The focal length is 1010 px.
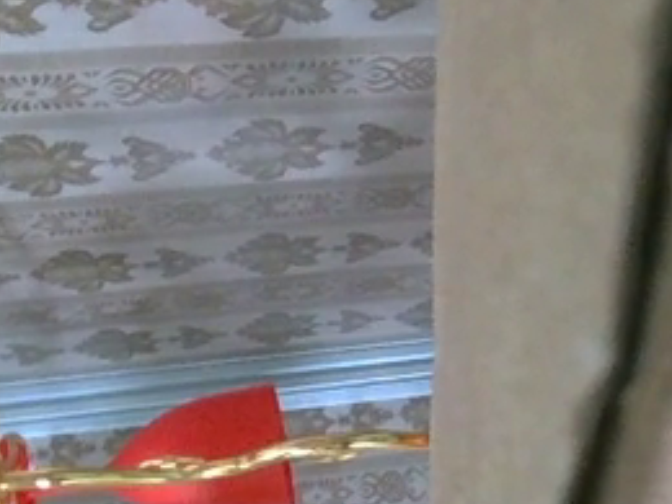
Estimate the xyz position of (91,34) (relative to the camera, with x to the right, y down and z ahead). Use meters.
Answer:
(-0.116, -0.103, 0.512)

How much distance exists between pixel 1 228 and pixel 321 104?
0.764 feet

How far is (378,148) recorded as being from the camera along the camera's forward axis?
63.1 cm

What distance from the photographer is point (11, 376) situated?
2.955 feet

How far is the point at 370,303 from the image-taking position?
2.798 feet

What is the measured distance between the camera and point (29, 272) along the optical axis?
72.8 centimetres

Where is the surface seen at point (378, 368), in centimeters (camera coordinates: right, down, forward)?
(4.1, 10.9, 93.7)

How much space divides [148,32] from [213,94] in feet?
0.199

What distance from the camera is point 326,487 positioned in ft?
2.972

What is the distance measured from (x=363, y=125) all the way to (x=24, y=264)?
26.8 cm

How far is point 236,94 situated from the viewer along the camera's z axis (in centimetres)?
56.6

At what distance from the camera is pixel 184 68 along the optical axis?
0.543 m

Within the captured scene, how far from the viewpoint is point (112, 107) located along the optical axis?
0.566m

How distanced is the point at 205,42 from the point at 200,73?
25 mm

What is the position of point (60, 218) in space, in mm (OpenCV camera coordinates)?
(-173, -20, 666)

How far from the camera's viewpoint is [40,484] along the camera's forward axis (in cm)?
51.5
